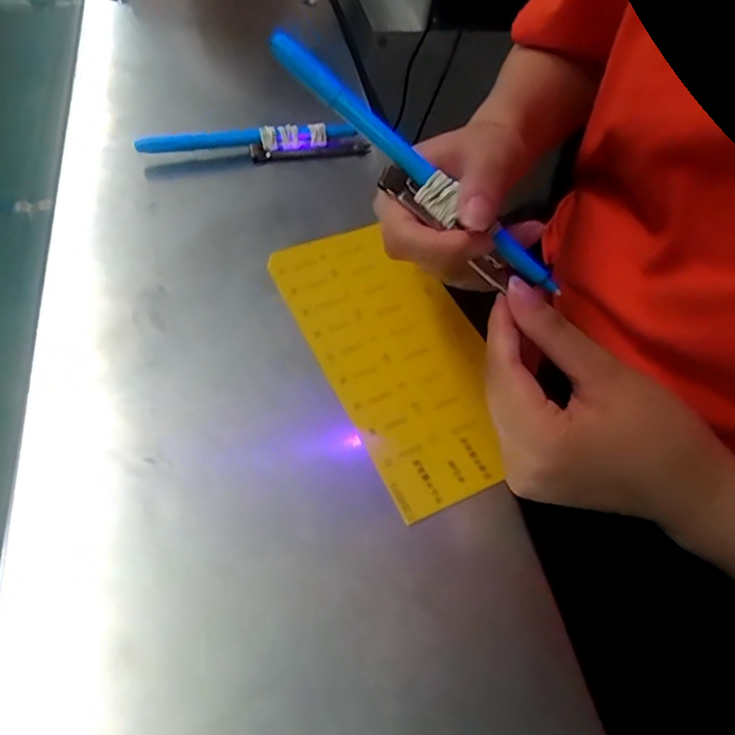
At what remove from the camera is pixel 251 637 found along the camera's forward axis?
23.8 cm

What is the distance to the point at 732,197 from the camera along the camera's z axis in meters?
0.255

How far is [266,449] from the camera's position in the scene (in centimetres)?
28.8

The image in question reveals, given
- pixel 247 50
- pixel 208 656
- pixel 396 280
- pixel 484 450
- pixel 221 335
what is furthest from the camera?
pixel 247 50

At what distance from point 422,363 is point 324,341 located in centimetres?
5.9

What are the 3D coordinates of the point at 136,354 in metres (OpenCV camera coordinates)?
(-0.125, -0.007, 0.302)

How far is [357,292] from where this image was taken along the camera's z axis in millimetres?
352

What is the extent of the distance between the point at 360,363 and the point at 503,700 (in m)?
0.177

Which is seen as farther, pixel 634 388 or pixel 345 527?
pixel 345 527

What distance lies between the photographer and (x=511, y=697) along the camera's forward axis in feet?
0.761

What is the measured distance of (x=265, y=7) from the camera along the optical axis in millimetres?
570

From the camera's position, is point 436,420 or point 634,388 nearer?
point 634,388

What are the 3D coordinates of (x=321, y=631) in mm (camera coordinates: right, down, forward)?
(-20, 115, 244)

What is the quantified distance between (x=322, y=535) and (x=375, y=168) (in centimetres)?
28.3

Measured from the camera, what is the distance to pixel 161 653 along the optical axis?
22.7 centimetres

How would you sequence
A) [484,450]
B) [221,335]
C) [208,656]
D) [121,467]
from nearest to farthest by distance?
[208,656] < [121,467] < [484,450] < [221,335]

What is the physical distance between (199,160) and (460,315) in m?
0.227

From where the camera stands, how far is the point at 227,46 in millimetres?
562

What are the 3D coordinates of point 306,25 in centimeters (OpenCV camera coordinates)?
(-6.2, -35.1, 57.1)

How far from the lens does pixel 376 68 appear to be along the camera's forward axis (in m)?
0.675

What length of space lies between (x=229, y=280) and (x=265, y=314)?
1.45 inches

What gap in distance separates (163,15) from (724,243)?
1.773 ft

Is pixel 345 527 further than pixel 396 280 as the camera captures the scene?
No
